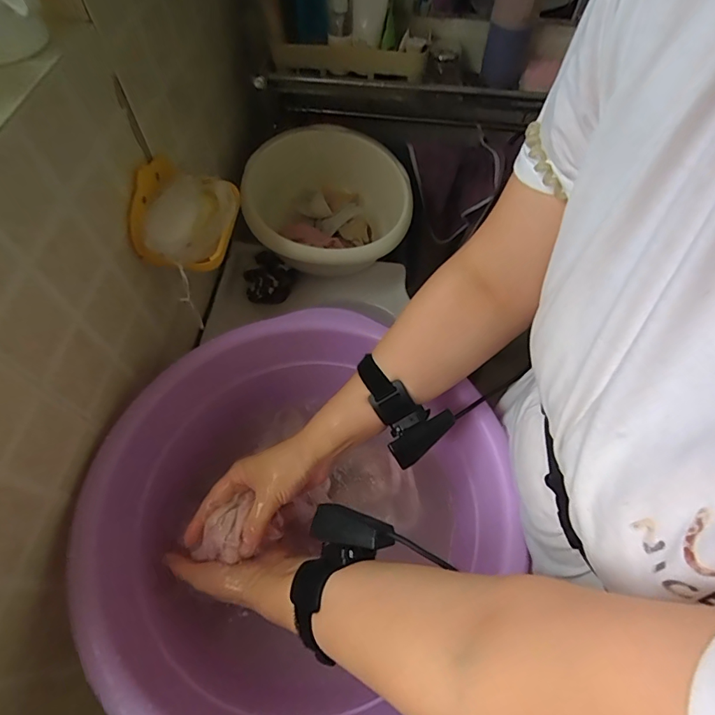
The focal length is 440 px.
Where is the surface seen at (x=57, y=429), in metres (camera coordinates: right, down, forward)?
(-0.281, 0.067, 0.413)

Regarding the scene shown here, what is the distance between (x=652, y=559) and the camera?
0.22 m

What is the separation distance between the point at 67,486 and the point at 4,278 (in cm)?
20.5

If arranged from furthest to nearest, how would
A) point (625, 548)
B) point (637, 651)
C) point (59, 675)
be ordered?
point (59, 675) > point (625, 548) > point (637, 651)

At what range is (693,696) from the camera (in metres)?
0.15

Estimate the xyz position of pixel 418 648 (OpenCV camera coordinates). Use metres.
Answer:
(0.036, 0.171, 0.258)

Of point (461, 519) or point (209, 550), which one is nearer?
point (209, 550)

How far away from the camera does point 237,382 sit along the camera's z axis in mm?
550

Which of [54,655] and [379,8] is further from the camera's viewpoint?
[379,8]

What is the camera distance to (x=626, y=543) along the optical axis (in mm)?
232

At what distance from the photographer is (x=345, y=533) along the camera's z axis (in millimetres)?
375

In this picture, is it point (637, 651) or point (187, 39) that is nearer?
point (637, 651)

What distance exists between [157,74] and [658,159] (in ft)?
1.87

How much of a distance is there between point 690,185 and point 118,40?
51.8cm

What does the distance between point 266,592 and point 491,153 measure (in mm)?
775

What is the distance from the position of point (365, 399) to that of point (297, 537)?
0.20 meters

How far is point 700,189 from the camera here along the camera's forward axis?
0.19 meters

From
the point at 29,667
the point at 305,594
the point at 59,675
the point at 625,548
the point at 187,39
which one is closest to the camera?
the point at 625,548

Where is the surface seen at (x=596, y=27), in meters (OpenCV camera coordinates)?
(0.124, -0.171, 0.227)

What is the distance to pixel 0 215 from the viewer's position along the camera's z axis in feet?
1.09

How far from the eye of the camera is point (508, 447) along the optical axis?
0.43 m

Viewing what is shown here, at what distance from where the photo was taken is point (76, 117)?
401mm

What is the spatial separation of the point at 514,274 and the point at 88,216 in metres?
0.40
